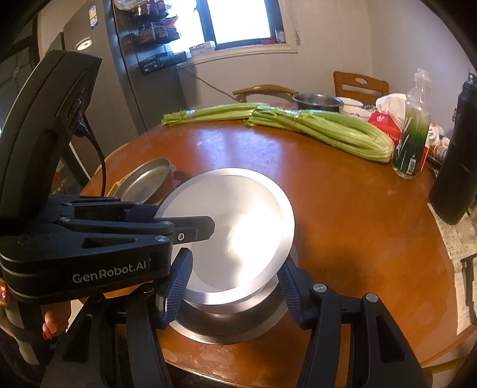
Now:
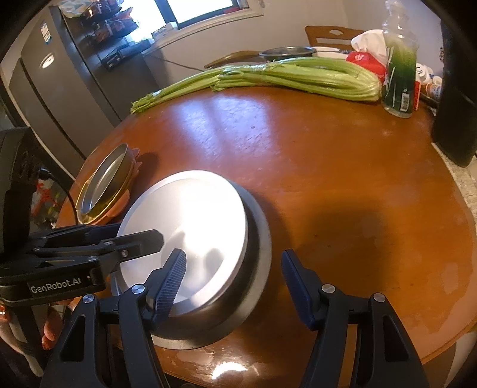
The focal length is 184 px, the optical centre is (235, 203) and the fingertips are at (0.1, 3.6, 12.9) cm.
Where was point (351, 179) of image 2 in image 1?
[355, 229]
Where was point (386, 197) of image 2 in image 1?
[380, 246]
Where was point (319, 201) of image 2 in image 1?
[320, 243]
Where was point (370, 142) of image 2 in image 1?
[375, 199]
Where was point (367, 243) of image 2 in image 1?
[360, 279]
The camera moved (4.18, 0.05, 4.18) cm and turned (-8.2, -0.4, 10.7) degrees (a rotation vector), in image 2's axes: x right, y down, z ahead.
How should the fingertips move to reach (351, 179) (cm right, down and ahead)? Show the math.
Same point in image 1: (355, 229)
Lens distortion: too large to triangulate
Depth ≈ 17.0 cm
Right of the camera ≈ 12.6 cm
Down from the camera ≈ -2.6 cm
From the fingertips = (right, down, depth) - fingertips = (12.6, -2.6, 17.0) - (0.1, 3.6, 12.9) = (12.5, -6.2, 4.1) cm
Would the fingertips close on that exact spot? no
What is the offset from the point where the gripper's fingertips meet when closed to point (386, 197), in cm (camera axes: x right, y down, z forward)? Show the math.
Same point in image 1: (380, 246)
Lens distortion: too large to triangulate
Depth ≈ 14.4 cm
Right of the camera ≈ 15.7 cm
Down from the camera ≈ -0.7 cm
From the fingertips = (right, down, depth) - fingertips = (15.7, -0.7, 14.4) - (0.1, 3.6, 12.9) = (15.6, -4.3, 1.5) cm
Would the fingertips close on that exact spot? no
